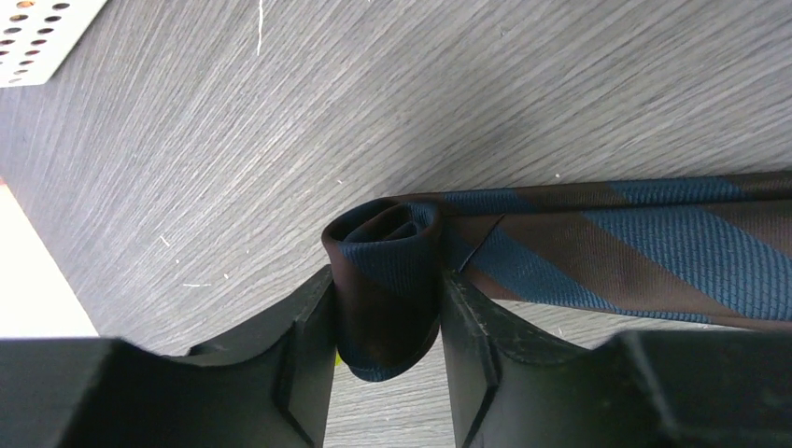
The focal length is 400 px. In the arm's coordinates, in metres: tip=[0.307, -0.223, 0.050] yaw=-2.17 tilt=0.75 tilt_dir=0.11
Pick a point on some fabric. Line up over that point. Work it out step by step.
Fabric: at (669, 247)
Going straight down, the gripper lands at: (387, 274)
Offset right in the image ≈ 0.086 m
Offset up in the image ≈ 0.020 m
Image right, in the arm's axes = (cos(yaw), sin(yaw)) = (cos(-2.17), sin(-2.17)) = (-0.564, -0.826)
Image up, in the arm's axes = (-sin(yaw), cos(yaw)) = (0.826, -0.564)
Move = offset right × image right + offset up × image up = 0.086 × (-0.564, -0.826) + 0.020 × (0.826, -0.564) = (-0.032, -0.082) m
Target = tip + move = (0.307, -0.223) + (-0.032, -0.082) = (0.275, -0.305) m
Distance to move = √((-0.032)² + (-0.082)²) = 0.088 m
Lined up before the move (within 0.02 m)? 0.088 ≥ 0.02, so no
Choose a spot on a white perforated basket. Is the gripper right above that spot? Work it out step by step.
White perforated basket: at (42, 23)
Going straight down, the gripper lands at: (387, 274)
Offset right in the image ≈ -0.232 m
Offset up in the image ≈ 0.100 m
Image right, in the arm's axes = (cos(yaw), sin(yaw)) = (cos(-2.17), sin(-2.17)) = (-0.564, -0.826)
Image up, in the arm's axes = (-sin(yaw), cos(yaw)) = (0.826, -0.564)
Move = offset right × image right + offset up × image up = -0.232 × (-0.564, -0.826) + 0.100 × (0.826, -0.564) = (0.213, 0.135) m
Target = tip + move = (0.307, -0.223) + (0.213, 0.135) = (0.520, -0.088) m
Distance to move = √(0.213² + 0.135²) = 0.252 m
Lined up (within 0.02 m)? 0.252 ≥ 0.02, so no
